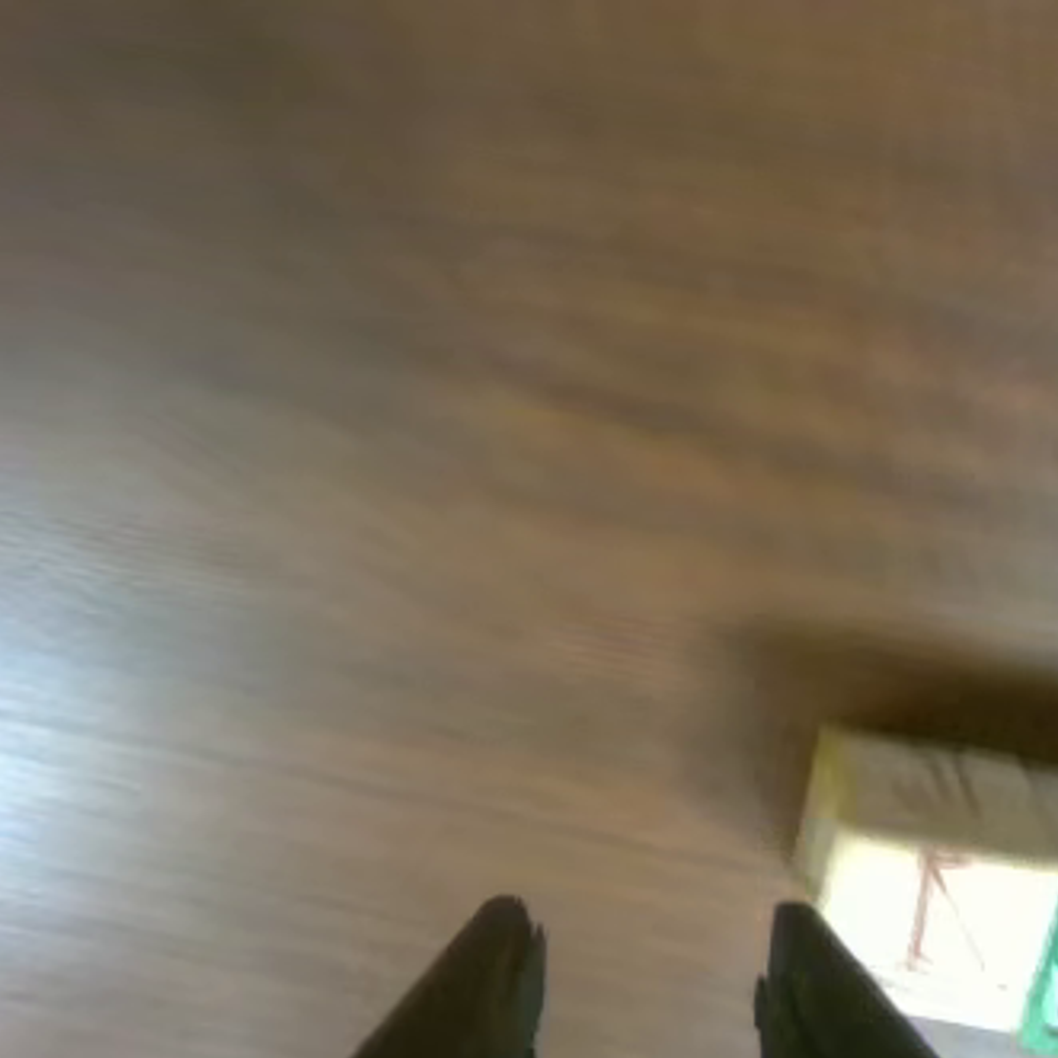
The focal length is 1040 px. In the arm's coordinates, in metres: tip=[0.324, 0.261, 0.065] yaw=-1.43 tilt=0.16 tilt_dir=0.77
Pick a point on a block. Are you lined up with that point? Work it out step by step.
Block: at (925, 858)
Where the gripper would land: (690, 646)
Error right in the image ~ 0.034 m
Error up in the image ~ -0.017 m
Image right, in the arm's axes = (cos(yaw), sin(yaw)) = (cos(-1.43), sin(-1.43)) = (0.140, -0.990)
Image up, in the arm's axes = (-sin(yaw), cos(yaw)) = (0.990, 0.140)
Move = error right * image right + error up * image up = 0.034 * (0.140, -0.990) + (-0.017) * (0.990, 0.140) = (-0.012, -0.036) m
Goal = tip + move = (0.324, 0.261) + (-0.012, -0.036) = (0.312, 0.225) m
Distance to move = sqrt((-0.012)**2 + (-0.036)**2) = 0.038 m
Lined up (within 0.02 m)? 0.038 >= 0.02, so no
